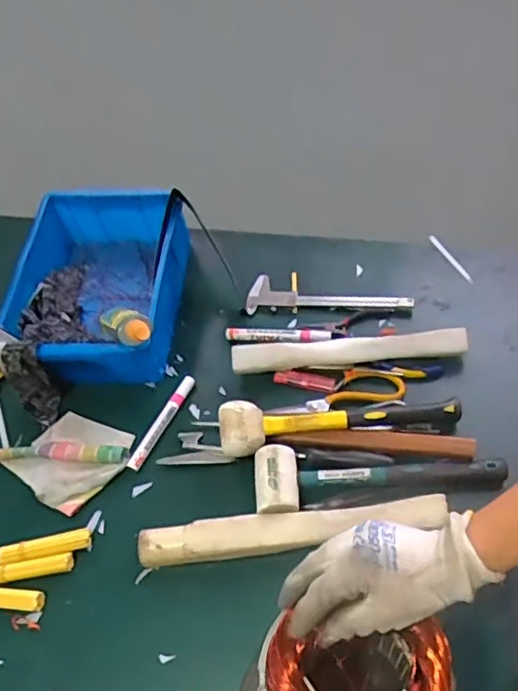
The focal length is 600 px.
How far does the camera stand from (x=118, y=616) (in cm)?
61.9

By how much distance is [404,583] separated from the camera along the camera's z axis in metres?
0.384

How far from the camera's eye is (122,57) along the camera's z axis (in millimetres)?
1455

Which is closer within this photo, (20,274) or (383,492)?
(383,492)

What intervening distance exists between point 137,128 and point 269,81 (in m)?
0.365

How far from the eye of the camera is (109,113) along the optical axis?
1.639 meters

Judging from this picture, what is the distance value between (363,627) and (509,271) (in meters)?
0.629

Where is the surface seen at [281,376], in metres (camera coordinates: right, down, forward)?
(0.031, 0.044, 0.777)

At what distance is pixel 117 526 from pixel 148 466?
0.262 feet

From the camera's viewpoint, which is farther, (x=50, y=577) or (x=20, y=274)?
(x=20, y=274)

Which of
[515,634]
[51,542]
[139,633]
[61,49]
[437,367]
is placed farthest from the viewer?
[61,49]

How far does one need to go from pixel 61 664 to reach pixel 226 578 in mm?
188

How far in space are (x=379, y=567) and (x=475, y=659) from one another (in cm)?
24.2

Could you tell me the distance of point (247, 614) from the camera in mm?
584

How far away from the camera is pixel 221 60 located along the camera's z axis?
1462 mm

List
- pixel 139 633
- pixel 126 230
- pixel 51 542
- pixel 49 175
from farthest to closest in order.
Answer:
pixel 49 175 → pixel 126 230 → pixel 51 542 → pixel 139 633

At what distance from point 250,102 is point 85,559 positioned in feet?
4.471

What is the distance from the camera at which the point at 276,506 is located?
0.628 meters

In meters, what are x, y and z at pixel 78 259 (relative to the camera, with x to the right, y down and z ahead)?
(-0.276, -0.125, 1.014)

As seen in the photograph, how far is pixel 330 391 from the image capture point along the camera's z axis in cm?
76.5

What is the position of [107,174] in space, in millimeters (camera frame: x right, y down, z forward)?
(-411, -459, 1841)

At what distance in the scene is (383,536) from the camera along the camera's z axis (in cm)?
39.8

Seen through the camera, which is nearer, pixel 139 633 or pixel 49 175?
pixel 139 633
